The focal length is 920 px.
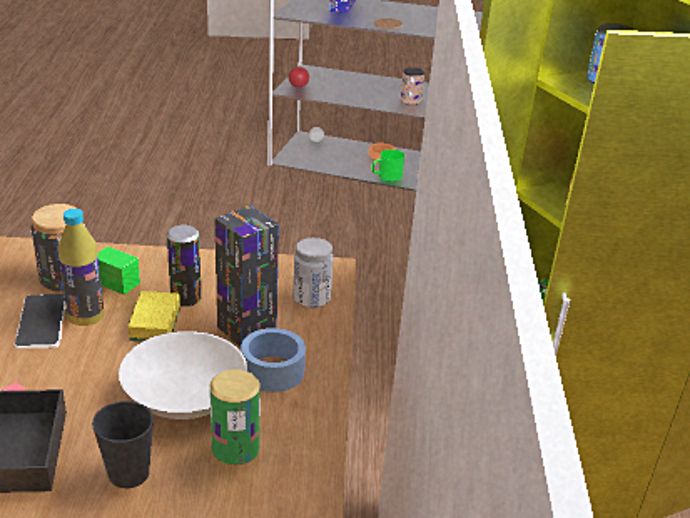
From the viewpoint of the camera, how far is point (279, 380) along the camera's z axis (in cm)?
135.4

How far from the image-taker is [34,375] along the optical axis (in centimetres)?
136.1

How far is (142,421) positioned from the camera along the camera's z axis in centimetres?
118.7

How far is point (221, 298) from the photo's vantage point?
4.755 feet

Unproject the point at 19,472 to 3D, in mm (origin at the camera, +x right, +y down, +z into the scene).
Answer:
(-422, 275, 1137)

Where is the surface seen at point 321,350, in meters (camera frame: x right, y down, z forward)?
(-0.038, 0.145, 1.460)

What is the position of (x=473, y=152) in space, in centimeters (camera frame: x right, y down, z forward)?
(12.2, -10.1, 91.3)

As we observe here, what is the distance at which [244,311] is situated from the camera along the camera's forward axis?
1.414 m

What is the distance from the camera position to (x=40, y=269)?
1.536 metres

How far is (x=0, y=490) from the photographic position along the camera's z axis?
3.776 ft

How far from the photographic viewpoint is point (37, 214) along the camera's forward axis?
1.516 metres

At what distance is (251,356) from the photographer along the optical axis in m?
1.357
